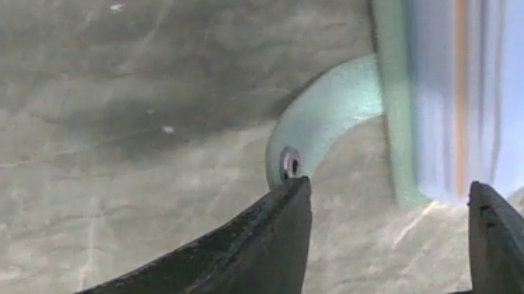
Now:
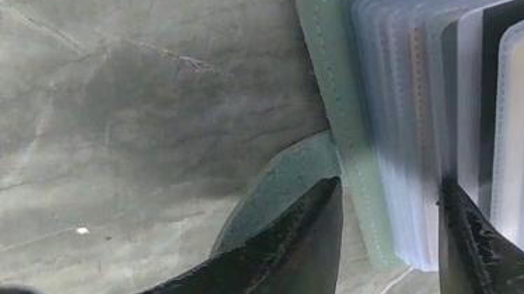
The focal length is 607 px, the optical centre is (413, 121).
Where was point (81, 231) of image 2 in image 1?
[168, 130]
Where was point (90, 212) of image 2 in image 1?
[178, 110]
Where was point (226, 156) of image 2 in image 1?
[292, 67]
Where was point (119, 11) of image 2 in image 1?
out of view
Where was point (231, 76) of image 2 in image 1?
out of view
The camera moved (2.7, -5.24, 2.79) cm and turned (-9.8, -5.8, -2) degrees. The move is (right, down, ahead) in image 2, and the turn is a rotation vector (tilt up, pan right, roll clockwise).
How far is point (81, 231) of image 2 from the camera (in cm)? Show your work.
In image 1: (168, 130)
Lens distortion: small
Without the rotation = (168, 130) rotated by (9.8, 5.8, 2) degrees = (236, 19)
Shift in y = 19 − 231 = -212 px
Pixels from centre = 19 − 121 = -102 px
Depth = (focal length × move down − pixels from centre × move ahead) / shift = (607 × (-5.24) − (-102) × 2.79) / (-212) = (-3180.68 − (-284.58)) / (-212) = -2896.1 / (-212) = 13.7 cm
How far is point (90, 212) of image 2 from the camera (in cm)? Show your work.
In image 1: (178, 110)
Lens distortion: small
Without the rotation = (178, 110) rotated by (9.8, 5.8, 2) degrees = (245, 0)
Shift in y = 0 − 212 = -212 px
Pixels from centre = 0 − 121 = -121 px
Depth = (focal length × move down − pixels from centre × move ahead) / shift = (607 × (-5.24) − (-121) × 2.79) / (-212) = (-3180.68 − (-337.59)) / (-212) = -2843.09 / (-212) = 13.4 cm
